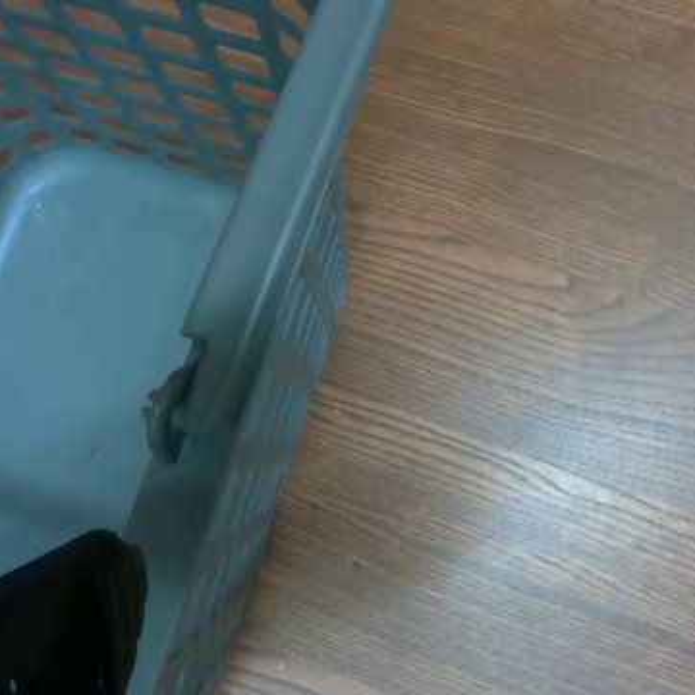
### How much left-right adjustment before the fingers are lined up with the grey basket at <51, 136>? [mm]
238 mm left

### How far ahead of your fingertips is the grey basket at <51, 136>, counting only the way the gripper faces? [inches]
13.2 in

